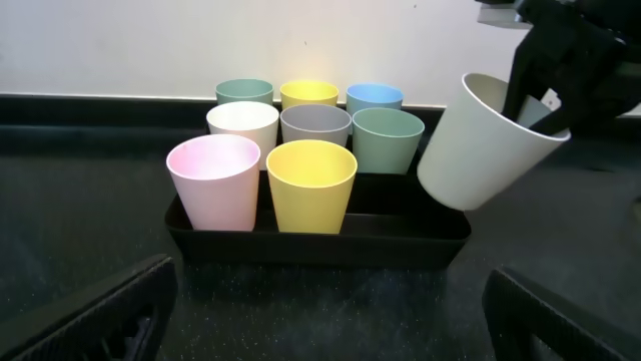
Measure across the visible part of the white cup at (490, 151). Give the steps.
Physical size ≈ 6.4 cm
Edges: (438, 124), (527, 170)
Size in the image = √((527 - 438)² + (170 - 124)²) = 100 px
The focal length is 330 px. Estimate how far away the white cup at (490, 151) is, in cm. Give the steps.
Depth = focal length · physical size / size in the image = 330 · 6.4 / 100 = 21.1 cm
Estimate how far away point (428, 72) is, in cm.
46.9
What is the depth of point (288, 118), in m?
0.36
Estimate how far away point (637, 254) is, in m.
0.32
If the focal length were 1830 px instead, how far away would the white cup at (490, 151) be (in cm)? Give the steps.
Depth = focal length · physical size / size in the image = 1830 · 6.4 / 100 = 117.1 cm
